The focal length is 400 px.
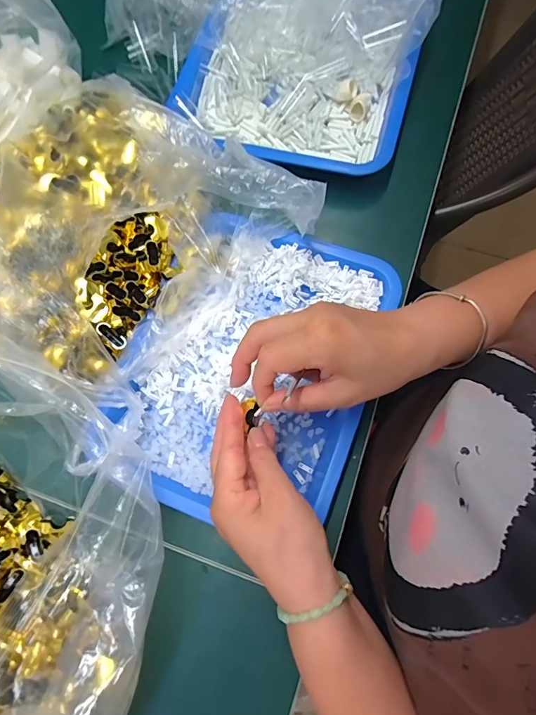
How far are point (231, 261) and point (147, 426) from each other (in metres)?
0.19

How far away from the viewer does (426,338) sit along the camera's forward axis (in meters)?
0.28

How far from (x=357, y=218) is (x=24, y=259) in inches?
13.33

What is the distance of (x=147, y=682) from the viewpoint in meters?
0.31

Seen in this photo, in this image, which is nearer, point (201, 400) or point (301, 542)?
point (301, 542)

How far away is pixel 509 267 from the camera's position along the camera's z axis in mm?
346

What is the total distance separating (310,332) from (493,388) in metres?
0.13

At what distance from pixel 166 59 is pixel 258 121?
0.17 m

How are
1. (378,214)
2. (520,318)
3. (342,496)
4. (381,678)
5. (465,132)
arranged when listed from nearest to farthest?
(381,678) → (520,318) → (342,496) → (378,214) → (465,132)

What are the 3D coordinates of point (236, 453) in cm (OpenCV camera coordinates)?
(-2.3, 7.0, 28.8)

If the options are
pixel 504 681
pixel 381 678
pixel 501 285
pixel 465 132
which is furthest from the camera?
pixel 465 132

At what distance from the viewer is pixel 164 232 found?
401mm

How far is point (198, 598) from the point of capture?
1.105ft

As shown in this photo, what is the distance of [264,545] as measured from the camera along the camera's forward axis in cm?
24.7

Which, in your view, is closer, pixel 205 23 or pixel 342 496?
pixel 342 496

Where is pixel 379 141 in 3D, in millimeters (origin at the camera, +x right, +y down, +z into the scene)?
(124, -238, 458)

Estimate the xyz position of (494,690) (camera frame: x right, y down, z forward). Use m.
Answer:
(0.112, 0.164, 0.192)

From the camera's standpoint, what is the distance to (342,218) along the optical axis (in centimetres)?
45.2

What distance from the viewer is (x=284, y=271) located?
16.27 inches

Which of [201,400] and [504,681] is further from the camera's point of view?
[201,400]

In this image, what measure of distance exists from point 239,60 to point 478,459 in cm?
51.2

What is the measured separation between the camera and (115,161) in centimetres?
41.1

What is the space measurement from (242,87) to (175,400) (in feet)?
1.25
